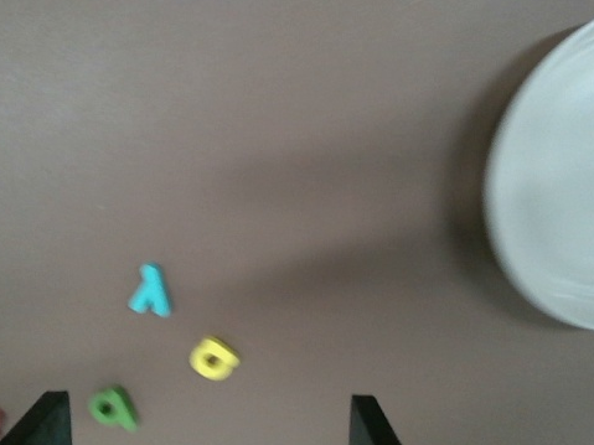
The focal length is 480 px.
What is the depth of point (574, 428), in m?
0.342
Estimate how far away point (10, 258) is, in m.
0.312
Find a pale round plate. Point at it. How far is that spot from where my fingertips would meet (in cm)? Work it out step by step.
Where the fingertips would meet: pixel (214, 405), depth ≈ 16.4 cm
Pale round plate: pixel (561, 186), depth ≈ 29.6 cm
Forward = object depth − fingertip depth = 29.6 − 16.4 = 13.2 cm
Right of the fingertips ≈ 20.7 cm
Down from the fingertips ≈ -8.8 cm
Distance = √(forward² + right² + down²) = √(13.2² + 20.7² + (-8.8)²) = 26.1 cm
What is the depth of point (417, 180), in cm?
30.1
